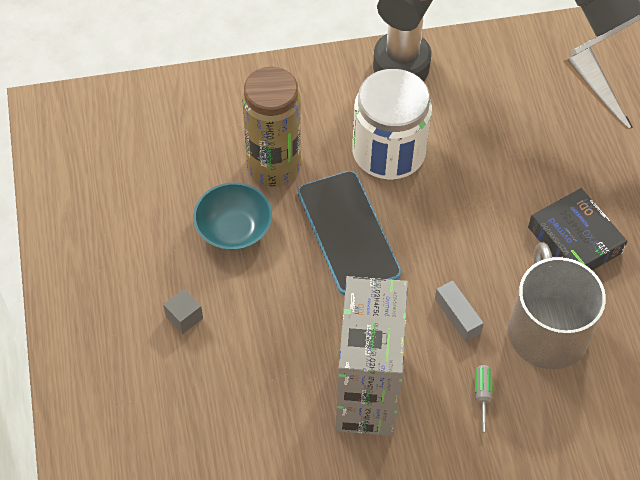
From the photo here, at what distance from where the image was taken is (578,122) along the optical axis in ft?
4.988

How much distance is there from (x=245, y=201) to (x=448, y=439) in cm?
35.8

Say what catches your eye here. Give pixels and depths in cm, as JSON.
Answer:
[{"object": "jar", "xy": [272, 126], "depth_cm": 136.2}, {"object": "phone", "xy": [347, 229], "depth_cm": 143.0}]

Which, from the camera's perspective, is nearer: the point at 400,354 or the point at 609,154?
the point at 400,354

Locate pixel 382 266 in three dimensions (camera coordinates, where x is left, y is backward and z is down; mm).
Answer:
(-69, -1405, 29)

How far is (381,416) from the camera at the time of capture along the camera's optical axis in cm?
126.9

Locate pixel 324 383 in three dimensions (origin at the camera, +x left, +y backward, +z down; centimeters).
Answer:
(-0.5, -134.0, 15.2)

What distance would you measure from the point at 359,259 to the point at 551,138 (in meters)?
0.289

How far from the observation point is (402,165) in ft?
4.748

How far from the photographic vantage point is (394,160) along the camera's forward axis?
1.436 meters

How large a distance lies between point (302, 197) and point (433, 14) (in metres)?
1.498

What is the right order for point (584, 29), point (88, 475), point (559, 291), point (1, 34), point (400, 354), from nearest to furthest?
point (400, 354)
point (88, 475)
point (559, 291)
point (584, 29)
point (1, 34)

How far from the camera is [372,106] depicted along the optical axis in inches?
54.98

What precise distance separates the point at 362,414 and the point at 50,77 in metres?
1.691

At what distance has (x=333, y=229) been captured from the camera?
1.429m

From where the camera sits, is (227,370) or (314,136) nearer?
(227,370)

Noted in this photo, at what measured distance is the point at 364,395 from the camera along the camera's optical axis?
1.229 m

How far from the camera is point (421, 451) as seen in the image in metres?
1.301
